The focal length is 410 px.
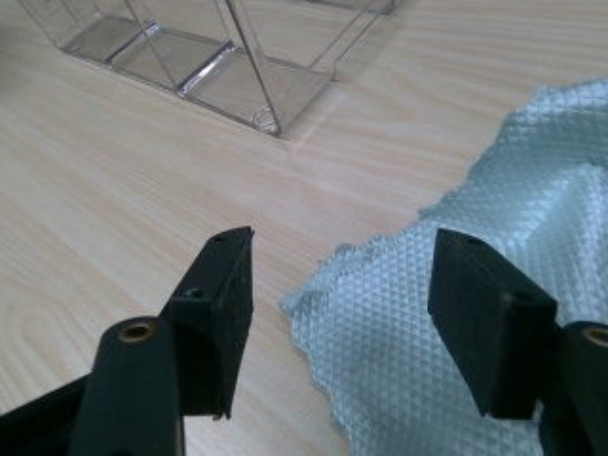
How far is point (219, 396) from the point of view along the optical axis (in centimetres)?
7.2

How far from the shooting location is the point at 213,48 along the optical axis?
26.0 cm

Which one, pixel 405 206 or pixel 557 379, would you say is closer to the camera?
pixel 557 379

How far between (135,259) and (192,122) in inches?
3.31

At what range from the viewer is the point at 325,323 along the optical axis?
0.462ft

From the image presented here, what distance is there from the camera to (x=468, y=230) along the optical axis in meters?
0.136

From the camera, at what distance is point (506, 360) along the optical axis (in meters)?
0.069

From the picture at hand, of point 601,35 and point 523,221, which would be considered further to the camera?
point 601,35

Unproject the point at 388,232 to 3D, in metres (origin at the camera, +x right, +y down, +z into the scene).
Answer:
(0.032, 0.002, 0.155)

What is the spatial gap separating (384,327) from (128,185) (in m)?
0.148

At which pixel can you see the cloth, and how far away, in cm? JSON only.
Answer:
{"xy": [567, 236], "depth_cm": 12.0}

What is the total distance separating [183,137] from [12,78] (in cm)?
19.5

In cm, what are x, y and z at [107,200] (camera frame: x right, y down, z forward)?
(-9.9, -1.4, 20.6)

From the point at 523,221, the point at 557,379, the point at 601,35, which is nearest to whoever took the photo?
the point at 557,379

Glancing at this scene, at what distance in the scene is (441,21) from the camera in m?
0.217

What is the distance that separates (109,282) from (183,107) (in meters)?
0.109

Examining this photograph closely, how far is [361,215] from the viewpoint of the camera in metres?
0.162

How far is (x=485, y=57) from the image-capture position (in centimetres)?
19.3

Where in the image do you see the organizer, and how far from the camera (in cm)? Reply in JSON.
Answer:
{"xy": [213, 57], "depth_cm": 25.4}
